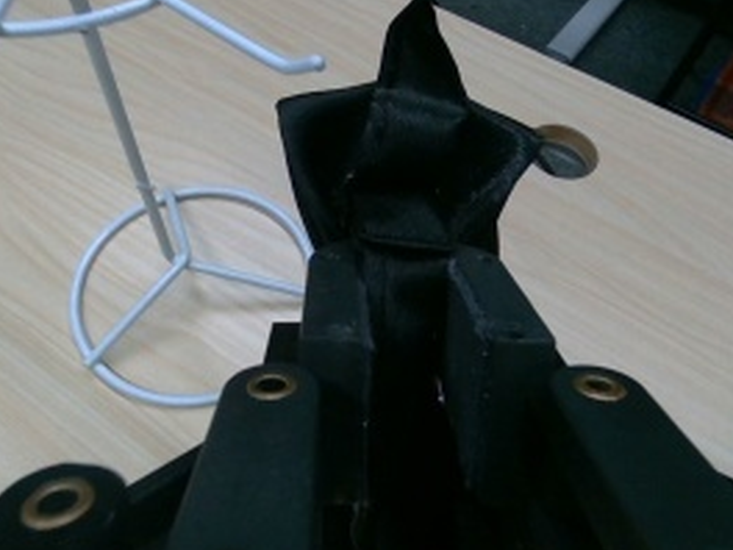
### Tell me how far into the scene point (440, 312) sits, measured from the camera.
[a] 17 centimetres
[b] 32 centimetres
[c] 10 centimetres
[c] 10 centimetres

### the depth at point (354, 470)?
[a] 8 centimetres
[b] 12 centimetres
[a] 8 centimetres

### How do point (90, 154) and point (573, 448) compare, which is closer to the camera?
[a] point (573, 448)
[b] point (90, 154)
[a] point (573, 448)

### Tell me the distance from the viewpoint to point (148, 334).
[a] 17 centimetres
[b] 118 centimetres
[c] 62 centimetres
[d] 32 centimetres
[d] 32 centimetres

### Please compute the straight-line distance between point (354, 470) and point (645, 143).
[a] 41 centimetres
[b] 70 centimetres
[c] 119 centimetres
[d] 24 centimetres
[a] 41 centimetres

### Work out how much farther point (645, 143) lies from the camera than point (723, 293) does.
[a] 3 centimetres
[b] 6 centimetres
[b] 6 centimetres

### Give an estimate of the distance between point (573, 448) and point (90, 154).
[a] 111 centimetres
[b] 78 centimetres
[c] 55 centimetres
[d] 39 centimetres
[d] 39 centimetres

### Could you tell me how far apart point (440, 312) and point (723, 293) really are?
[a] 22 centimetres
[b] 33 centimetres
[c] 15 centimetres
[b] 33 centimetres

